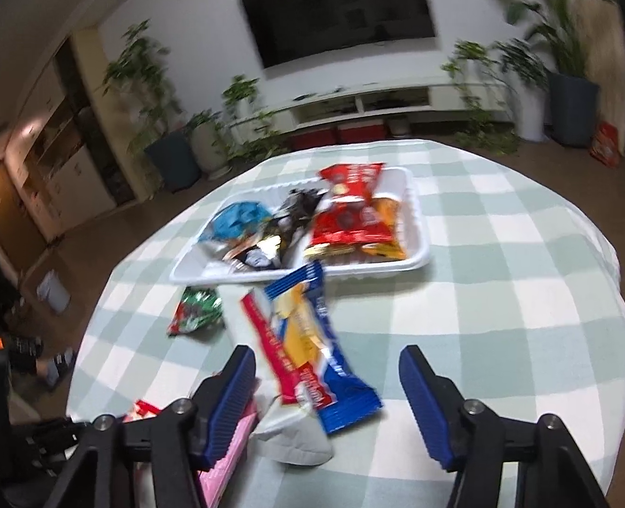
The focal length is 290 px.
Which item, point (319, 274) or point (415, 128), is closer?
point (319, 274)

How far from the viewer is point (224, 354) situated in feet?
0.755

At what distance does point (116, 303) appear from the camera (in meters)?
0.352

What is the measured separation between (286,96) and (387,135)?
849mm

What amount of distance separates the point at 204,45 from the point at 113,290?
238.0 centimetres

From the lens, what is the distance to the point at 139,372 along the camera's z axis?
238 mm

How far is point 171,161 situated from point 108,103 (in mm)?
1176

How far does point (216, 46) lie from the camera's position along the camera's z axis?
181.6 centimetres

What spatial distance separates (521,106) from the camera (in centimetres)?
137.3

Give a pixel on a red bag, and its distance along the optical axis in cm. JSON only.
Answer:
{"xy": [352, 213], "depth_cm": 25.6}

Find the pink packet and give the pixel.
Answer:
(225,463)

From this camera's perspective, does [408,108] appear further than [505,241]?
Yes

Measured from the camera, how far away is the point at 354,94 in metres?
1.724

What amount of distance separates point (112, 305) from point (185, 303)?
18.2cm

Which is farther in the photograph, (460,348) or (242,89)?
(242,89)

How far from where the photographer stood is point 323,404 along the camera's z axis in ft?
0.508

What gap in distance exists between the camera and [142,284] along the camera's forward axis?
0.366 meters

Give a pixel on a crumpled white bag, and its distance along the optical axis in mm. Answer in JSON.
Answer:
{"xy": [296, 439], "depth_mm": 136}

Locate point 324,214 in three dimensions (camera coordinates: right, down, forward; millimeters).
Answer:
(11, -37, 268)

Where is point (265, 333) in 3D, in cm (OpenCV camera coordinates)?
(-3.3, 5.4, 19.1)
